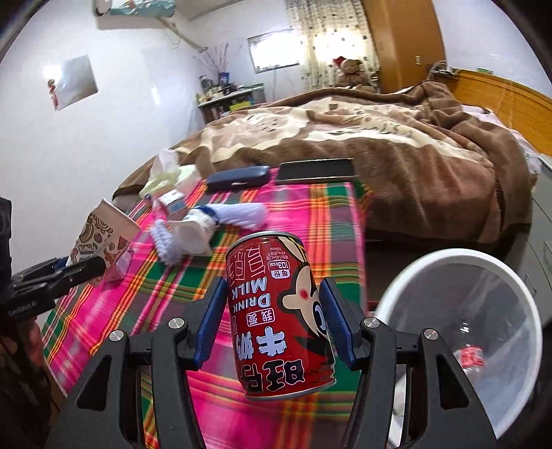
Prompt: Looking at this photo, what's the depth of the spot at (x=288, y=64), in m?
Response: 1.963

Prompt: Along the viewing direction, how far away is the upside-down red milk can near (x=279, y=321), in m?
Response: 0.088

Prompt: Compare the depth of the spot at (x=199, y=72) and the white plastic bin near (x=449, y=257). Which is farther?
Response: spot at (x=199, y=72)

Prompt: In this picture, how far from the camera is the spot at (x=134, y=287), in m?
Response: 0.271

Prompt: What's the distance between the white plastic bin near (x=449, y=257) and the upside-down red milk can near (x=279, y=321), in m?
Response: 0.221

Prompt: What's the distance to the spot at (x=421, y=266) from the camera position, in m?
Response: 0.184

